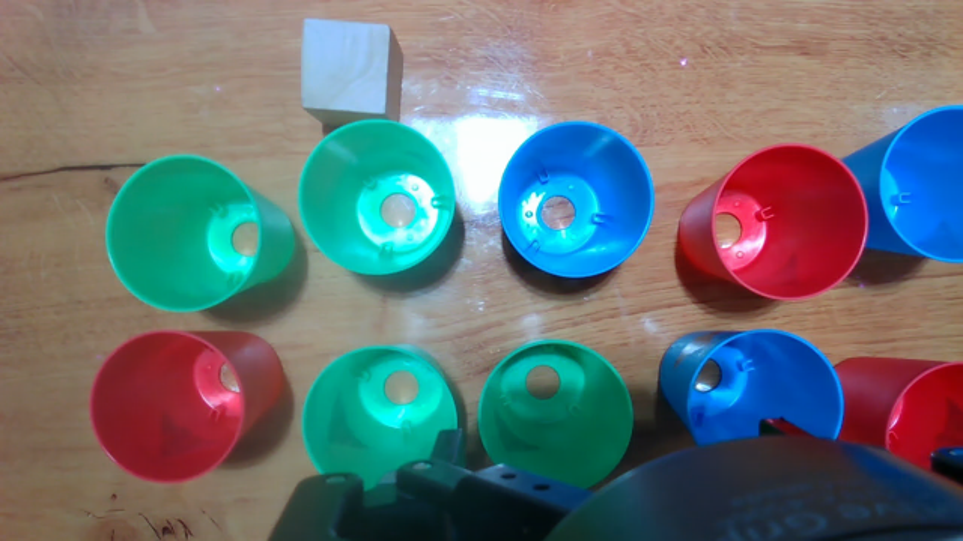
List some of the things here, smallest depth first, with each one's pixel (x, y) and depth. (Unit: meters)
1. wooden cube: [351, 72], 0.373 m
2. red plastic cup: [801, 212], 0.385 m
3. red plastic cup: [167, 406], 0.389 m
4. green plastic cup: [184, 233], 0.401 m
5. blue plastic cup: [911, 181], 0.411 m
6. red plastic cup: [912, 409], 0.412 m
7. blue plastic cup: [577, 199], 0.422 m
8. green plastic cup: [560, 411], 0.423 m
9. green plastic cup: [376, 197], 0.424 m
10. blue plastic cup: [721, 385], 0.426 m
11. green plastic cup: [375, 411], 0.426 m

